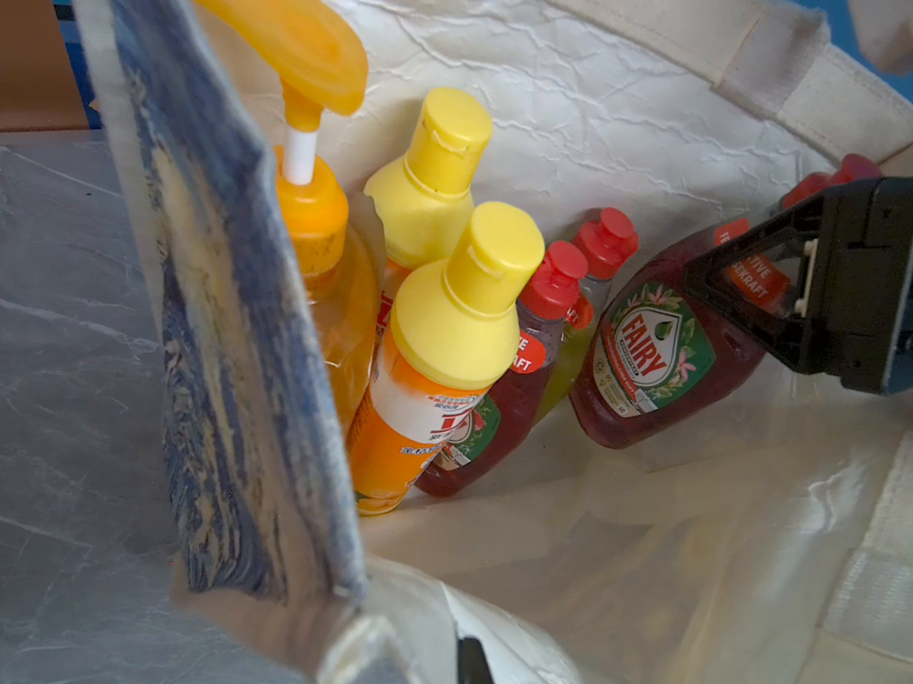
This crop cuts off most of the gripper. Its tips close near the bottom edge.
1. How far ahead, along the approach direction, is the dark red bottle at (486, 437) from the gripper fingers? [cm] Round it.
18
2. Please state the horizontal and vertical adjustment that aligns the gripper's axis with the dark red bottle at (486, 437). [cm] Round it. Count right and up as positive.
(+2, -6)
